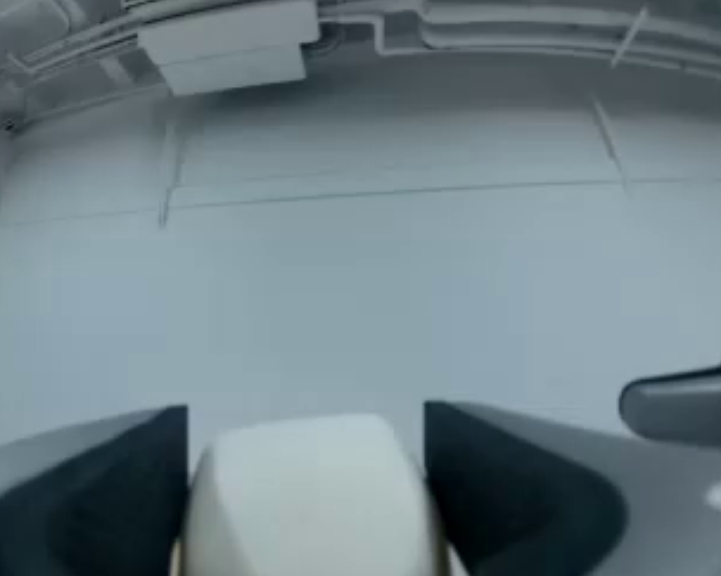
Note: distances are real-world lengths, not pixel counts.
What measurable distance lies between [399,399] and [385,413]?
3.26 inches

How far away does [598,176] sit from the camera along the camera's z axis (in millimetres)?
1743

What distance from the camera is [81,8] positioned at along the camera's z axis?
1261 millimetres

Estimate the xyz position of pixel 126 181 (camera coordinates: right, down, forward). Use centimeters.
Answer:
(-139.9, -62.7, 179.9)

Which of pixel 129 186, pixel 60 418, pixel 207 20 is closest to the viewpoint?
pixel 207 20

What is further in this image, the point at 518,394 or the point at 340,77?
the point at 340,77

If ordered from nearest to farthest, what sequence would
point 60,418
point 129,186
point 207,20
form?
1. point 207,20
2. point 60,418
3. point 129,186

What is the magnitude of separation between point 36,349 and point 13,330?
27.1 centimetres

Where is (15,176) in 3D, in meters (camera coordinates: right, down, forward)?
(-2.589, -0.785, 1.853)

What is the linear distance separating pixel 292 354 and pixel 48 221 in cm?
185.3

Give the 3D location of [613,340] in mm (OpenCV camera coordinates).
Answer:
(1157, 260, 1544)

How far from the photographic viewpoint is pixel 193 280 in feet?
5.41

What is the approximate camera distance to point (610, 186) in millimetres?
1728

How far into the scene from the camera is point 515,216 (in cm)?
169.5

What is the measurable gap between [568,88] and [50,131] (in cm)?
365.5

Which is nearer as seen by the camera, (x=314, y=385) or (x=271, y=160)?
(x=314, y=385)

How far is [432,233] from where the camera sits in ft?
5.53

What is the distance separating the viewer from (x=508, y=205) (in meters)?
1.71

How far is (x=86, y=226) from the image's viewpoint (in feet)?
5.69

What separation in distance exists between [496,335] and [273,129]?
1571 mm

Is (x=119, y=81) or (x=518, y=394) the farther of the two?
(x=119, y=81)

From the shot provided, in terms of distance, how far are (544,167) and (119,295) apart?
2340 mm

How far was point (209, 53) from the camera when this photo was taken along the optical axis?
1468 millimetres
